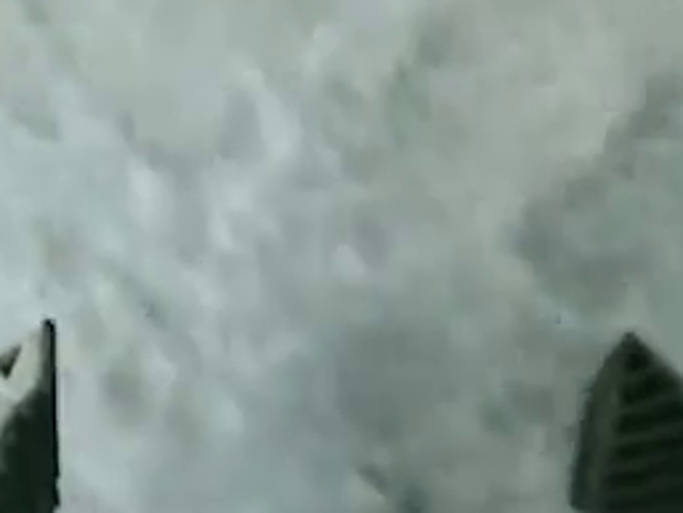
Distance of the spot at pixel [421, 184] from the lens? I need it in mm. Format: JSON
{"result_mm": 203}
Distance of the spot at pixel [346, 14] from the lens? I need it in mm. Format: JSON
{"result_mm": 218}
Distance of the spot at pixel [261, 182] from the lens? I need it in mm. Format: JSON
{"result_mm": 208}
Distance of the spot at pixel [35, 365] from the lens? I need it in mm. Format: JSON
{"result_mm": 118}
